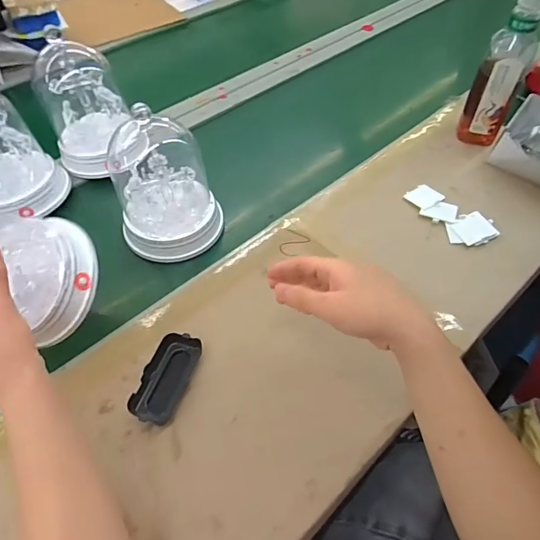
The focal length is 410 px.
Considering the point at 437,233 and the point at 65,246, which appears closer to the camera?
the point at 65,246

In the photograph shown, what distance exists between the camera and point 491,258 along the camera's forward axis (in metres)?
0.62

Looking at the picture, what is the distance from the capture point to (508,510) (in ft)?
1.06

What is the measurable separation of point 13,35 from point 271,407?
971 millimetres

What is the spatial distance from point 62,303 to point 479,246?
0.59m

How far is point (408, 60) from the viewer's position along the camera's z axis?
189.4cm

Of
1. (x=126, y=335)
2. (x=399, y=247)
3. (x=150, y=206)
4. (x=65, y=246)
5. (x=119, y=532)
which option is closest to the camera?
(x=119, y=532)

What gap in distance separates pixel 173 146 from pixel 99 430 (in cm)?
37.1

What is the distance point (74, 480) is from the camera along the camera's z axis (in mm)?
352

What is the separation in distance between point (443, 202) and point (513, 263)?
14.9 cm

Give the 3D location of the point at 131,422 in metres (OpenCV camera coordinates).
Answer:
(-0.160, 0.179, 0.483)

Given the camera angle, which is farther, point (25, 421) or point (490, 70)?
point (490, 70)

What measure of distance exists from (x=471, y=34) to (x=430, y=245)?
1.38 metres

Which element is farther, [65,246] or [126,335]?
[126,335]

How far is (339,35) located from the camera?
3.458 ft

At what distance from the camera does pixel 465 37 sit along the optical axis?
162.4cm

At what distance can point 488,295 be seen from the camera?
584mm

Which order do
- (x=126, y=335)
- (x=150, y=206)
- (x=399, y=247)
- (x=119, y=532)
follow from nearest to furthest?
(x=119, y=532), (x=126, y=335), (x=150, y=206), (x=399, y=247)

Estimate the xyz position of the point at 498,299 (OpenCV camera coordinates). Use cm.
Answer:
(32.9, 4.4, 57.9)

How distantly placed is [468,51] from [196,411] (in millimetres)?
1768

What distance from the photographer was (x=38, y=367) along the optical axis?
394 mm

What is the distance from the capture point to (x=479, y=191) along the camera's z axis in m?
0.71

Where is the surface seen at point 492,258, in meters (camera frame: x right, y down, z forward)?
(0.343, -0.016, 0.621)
